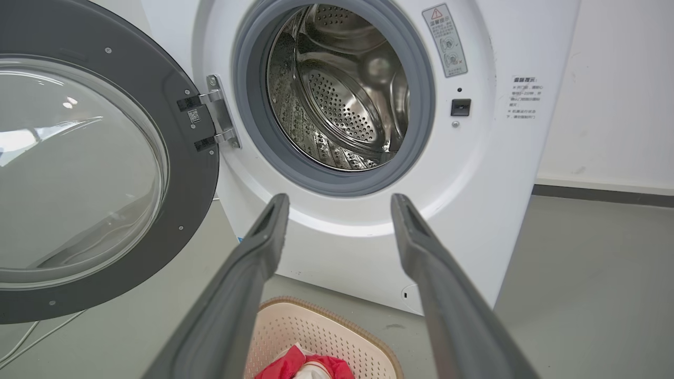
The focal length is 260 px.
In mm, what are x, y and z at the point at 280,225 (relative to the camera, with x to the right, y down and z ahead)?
(-20, 14, 98)

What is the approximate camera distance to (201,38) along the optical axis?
426mm

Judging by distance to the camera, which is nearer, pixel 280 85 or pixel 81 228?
pixel 81 228

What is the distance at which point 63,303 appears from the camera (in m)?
0.382

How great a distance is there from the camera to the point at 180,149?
438 mm

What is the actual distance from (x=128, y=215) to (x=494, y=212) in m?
0.565

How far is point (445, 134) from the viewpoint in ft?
1.179

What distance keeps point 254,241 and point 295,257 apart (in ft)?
1.876

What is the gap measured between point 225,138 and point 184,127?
78mm

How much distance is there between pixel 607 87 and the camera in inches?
26.31

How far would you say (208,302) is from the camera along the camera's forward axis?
0.066 m

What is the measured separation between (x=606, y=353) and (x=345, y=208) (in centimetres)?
59.3

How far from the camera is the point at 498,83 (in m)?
0.288

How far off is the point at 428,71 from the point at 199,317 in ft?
1.172

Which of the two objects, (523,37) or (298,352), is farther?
(298,352)

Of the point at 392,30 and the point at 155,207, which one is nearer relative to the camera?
the point at 392,30

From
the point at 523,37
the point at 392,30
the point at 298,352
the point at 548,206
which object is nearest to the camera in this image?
the point at 523,37

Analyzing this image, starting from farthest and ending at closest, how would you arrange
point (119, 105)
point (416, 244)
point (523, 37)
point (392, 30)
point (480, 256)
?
point (480, 256), point (119, 105), point (392, 30), point (523, 37), point (416, 244)

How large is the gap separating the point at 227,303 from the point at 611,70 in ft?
3.353

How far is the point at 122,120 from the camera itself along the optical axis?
14.59 inches

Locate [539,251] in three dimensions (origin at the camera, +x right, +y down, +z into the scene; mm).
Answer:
(570, 178, 703)

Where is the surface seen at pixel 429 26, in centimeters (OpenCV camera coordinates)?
(11.2, -19.0, 30.1)

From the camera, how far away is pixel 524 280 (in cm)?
63.8
